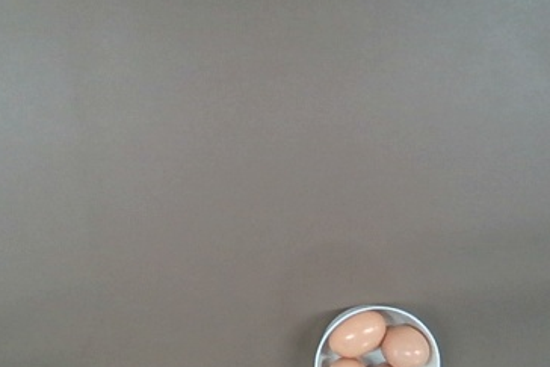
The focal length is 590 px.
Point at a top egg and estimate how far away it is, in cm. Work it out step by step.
Location: (358, 336)
Opposite edges: (331, 348), (384, 322)
Span in the image = sqrt((384 - 331)^2 + (348 - 322)^2) = 59 px
True span: about 5.6 cm
Depth = focal length * true span / span in the image = 590 * 5.6 / 59 = 56.0 cm
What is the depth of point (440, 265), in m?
0.588
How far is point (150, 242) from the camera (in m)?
0.585
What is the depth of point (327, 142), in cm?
57.5
